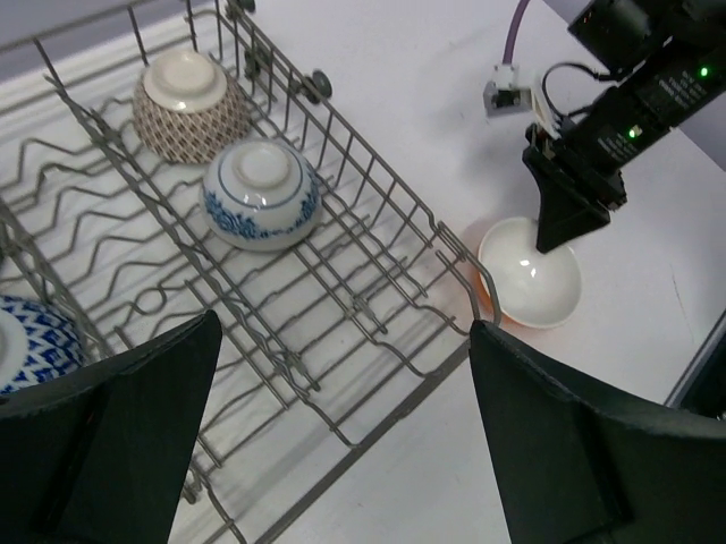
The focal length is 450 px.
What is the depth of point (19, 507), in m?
0.07
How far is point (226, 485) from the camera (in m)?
0.36
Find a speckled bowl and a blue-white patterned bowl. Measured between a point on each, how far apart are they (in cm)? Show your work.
Speckled bowl: pixel (190, 108), depth ≈ 40.3 cm
Blue-white patterned bowl: pixel (261, 192), depth ≈ 38.8 cm
Offset across the image ≈ 10.6 cm
Depth offset = 40.3 - 38.8 = 1.5 cm
Straight-line distance = sqrt(offset across the image^2 + depth offset^2) = sqrt(10.6^2 + 1.5^2) = 10.7 cm
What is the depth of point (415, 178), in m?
0.51
